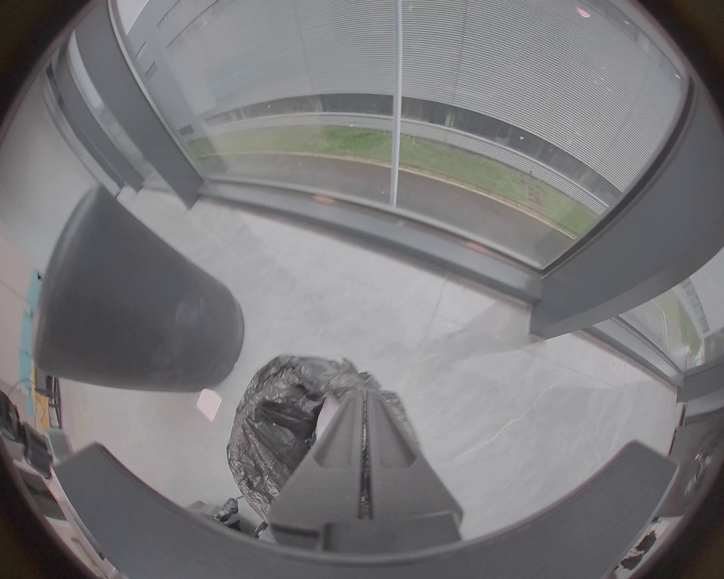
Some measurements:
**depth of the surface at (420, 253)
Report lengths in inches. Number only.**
18.8

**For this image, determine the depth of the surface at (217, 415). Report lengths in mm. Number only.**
392

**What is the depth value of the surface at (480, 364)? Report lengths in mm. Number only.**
394

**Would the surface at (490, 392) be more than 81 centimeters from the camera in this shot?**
no

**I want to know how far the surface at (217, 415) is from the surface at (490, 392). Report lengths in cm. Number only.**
69.4

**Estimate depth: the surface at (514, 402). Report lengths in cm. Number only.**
34.8

